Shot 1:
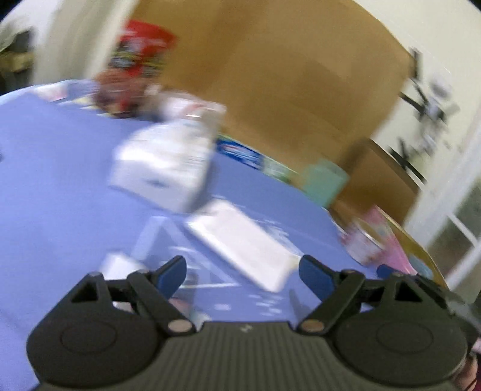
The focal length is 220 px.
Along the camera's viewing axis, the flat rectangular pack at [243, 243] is 226 mm out.
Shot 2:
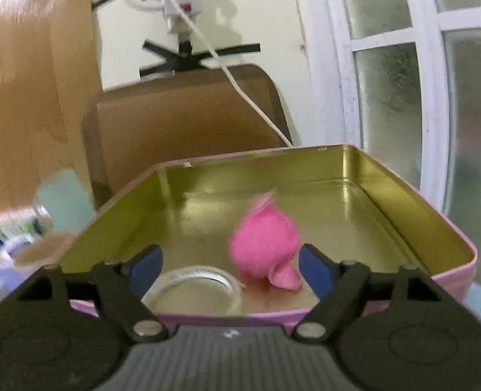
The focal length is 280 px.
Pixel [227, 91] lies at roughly 400 mm from the camera.
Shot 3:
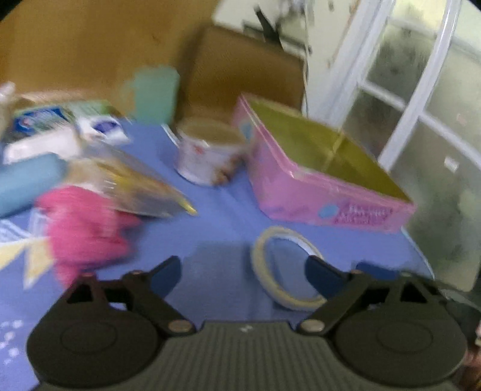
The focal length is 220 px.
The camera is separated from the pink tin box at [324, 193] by 232 mm.
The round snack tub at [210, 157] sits 234 mm from the camera.
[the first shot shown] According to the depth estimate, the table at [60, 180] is 155 mm from the camera.
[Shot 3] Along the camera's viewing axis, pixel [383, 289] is 74 mm out.
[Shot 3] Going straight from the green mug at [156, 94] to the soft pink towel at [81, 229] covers 286 mm.
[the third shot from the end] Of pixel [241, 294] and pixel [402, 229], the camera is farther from pixel [402, 229].
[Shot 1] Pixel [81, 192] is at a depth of 163 mm.
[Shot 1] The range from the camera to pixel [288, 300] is 201 mm.
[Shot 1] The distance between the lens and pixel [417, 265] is 408 mm.
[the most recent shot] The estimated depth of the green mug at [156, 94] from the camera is 317 mm.
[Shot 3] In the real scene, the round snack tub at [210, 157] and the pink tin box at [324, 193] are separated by 129 mm, point to point.
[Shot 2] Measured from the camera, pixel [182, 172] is 346 mm away.
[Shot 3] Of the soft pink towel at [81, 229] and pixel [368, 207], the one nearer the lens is the soft pink towel at [81, 229].
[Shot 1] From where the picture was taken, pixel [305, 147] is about 553 mm away.
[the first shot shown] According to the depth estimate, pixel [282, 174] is 503 mm from the camera.
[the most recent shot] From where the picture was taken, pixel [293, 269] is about 212 mm away.
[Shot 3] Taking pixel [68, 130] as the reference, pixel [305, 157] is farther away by 220 mm.
